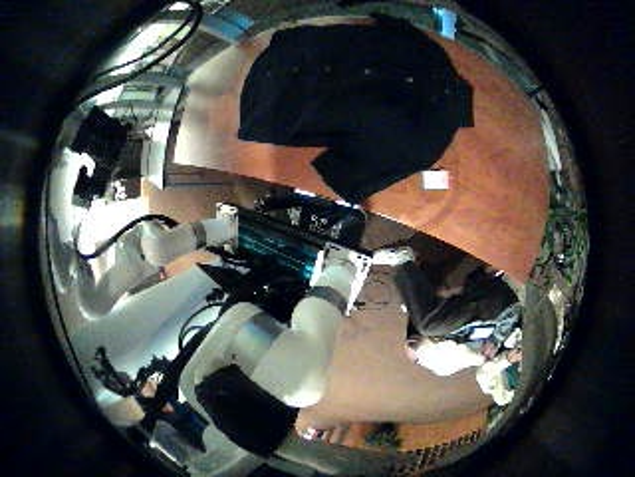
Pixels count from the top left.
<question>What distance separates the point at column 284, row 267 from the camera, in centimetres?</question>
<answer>48.3</answer>
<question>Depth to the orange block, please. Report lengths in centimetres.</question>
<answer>not found</answer>
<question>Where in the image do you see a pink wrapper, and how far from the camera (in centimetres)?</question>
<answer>not found</answer>
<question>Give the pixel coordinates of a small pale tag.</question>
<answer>column 435, row 179</answer>
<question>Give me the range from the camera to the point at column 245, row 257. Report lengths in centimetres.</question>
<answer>55.1</answer>
